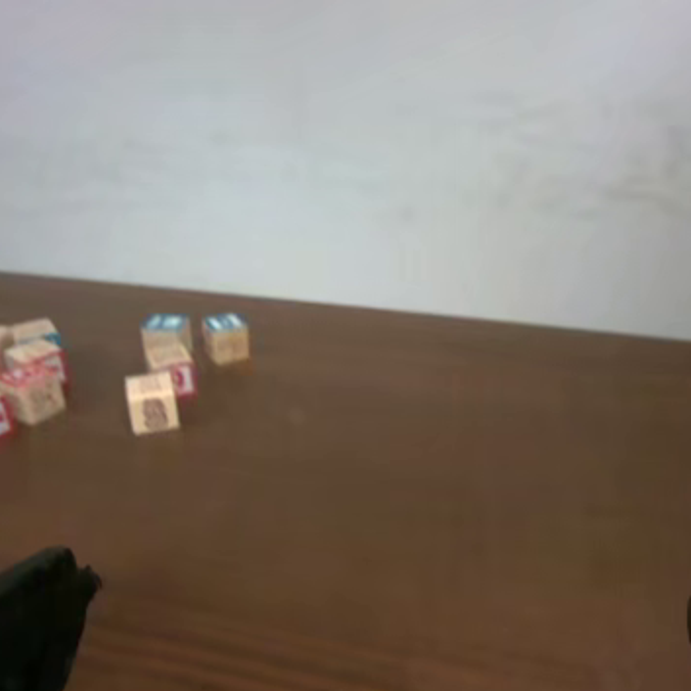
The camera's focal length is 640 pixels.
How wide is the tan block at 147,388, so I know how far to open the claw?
~3 cm.
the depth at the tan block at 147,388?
~44 cm.
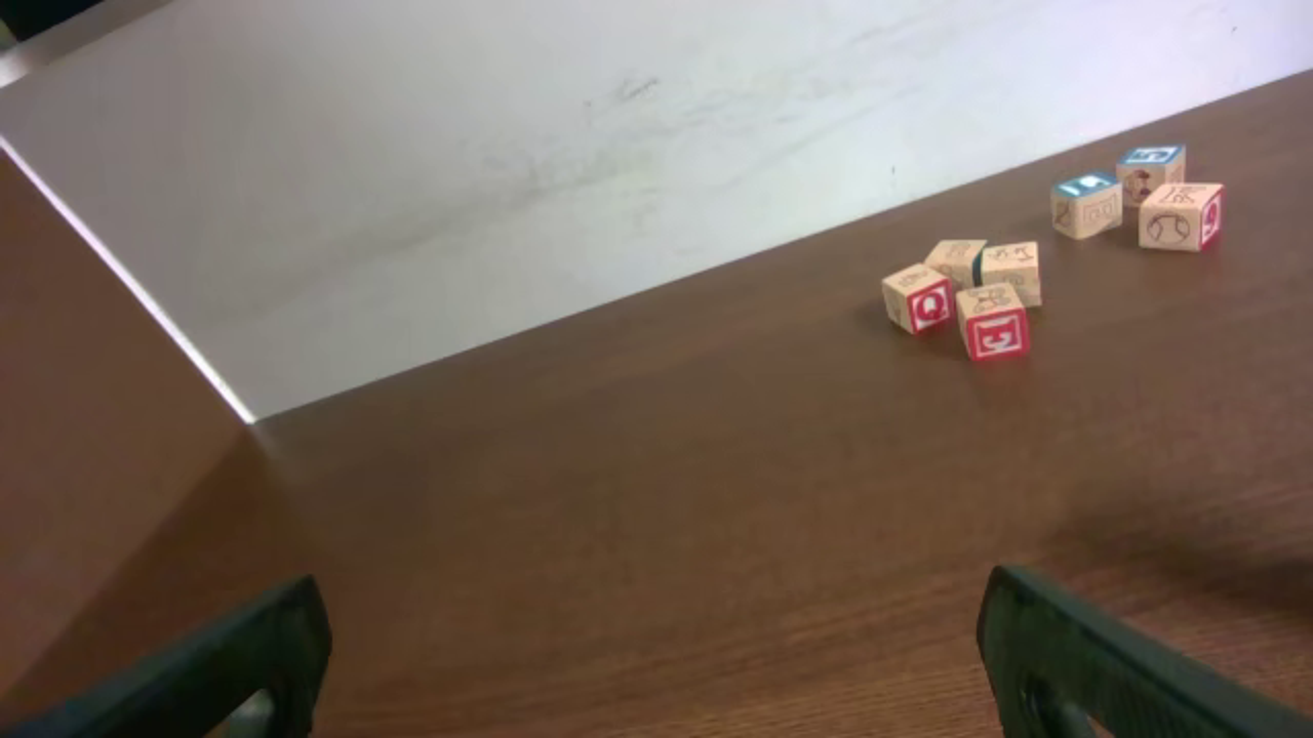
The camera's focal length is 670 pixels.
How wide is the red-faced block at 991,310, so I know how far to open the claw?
~3 cm.
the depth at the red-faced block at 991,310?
~36 cm.
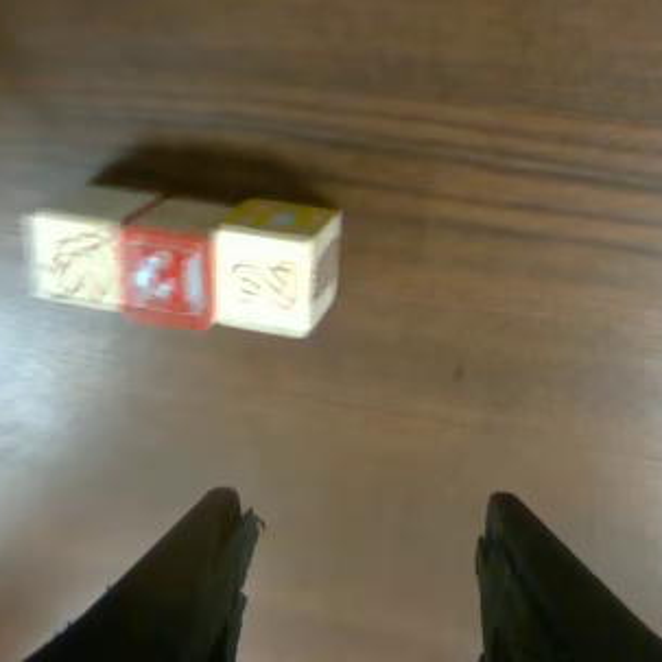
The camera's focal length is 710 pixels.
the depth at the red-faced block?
~20 cm.
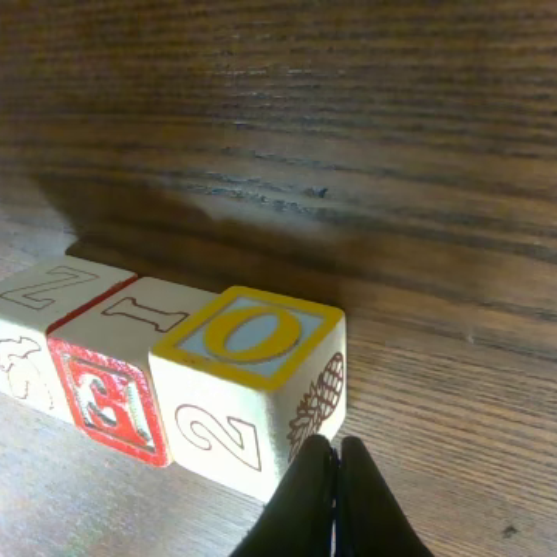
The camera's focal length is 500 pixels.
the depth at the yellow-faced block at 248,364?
~9 cm.
